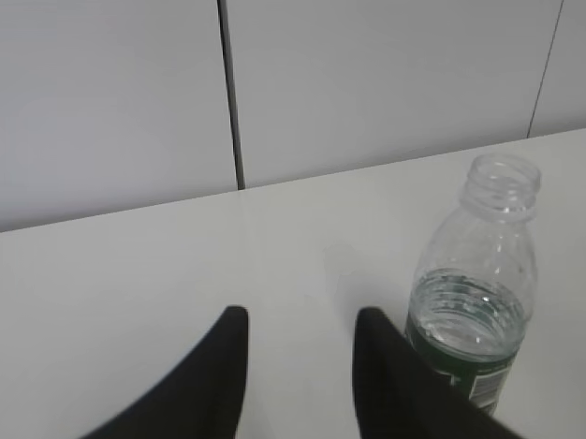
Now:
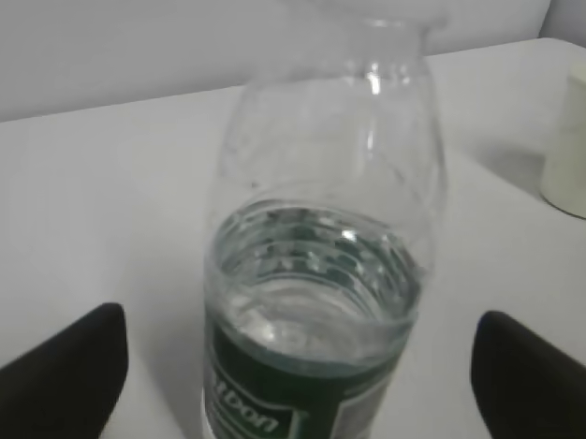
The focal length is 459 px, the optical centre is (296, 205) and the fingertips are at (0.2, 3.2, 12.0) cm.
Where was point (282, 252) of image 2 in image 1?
[448, 298]
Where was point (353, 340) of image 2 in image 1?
[486, 346]
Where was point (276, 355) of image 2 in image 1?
[445, 346]
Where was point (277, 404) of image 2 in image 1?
[443, 371]
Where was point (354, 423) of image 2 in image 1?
[485, 390]
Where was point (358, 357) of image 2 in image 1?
[488, 354]
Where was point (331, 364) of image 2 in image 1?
[473, 355]
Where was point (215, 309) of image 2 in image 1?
[414, 319]
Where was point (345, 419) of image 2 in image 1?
[479, 386]
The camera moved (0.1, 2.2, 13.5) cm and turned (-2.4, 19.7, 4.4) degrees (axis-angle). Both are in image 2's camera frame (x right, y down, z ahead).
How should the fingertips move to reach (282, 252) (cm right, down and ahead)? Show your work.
In image 1: (448, 298)
Lens distortion: small, but the point shifts too little to triangulate reliably
Estimated depth ~ 14.2 cm
Right of the camera = (x - centre x) * depth / focal length = (282 - 296) * 14.2 / 459 = -0.4 cm
Down from the camera = (y - centre y) * depth / focal length = (252 - 205) * 14.2 / 459 = 1.5 cm
Offset = (right, down, depth) - fingertips = (-0.4, 1.5, 14.2) - (0.2, 3.2, 12.0) = (-0.6, -1.7, 2.2) cm
If I closed now, would that point be between the fingertips? no
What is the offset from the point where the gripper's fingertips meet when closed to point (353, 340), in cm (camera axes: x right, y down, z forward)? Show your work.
In image 1: (486, 346)
Lens distortion: small
With the camera's turn undone = (486, 346) rotated by (2.4, -19.7, -4.4) degrees = (326, 307)
Shift in y = 307 - 340 = -33 px
Pixels from centre = 307 - 205 = 102 px
Depth = (focal length * move down - pixels from centre * move ahead) / shift = (459 * 2.2 - 102 * 13.5) / (-33) = (1009.8 - 1377) / (-33) = -367.2 / (-33) = 11.1 cm
Right of the camera = (x - centre x) * depth / focal length = (353 - 296) * 11.1 / 459 = 1.4 cm
Down from the camera = (y - centre y) * depth / focal length = (340 - 205) * 11.1 / 459 = 3.3 cm
Offset = (right, down, depth) - fingertips = (1.4, 3.3, 11.1) - (0.2, 3.2, 12.0) = (1.2, 0.1, -0.9) cm
If I closed now, would that point be between the fingertips? yes
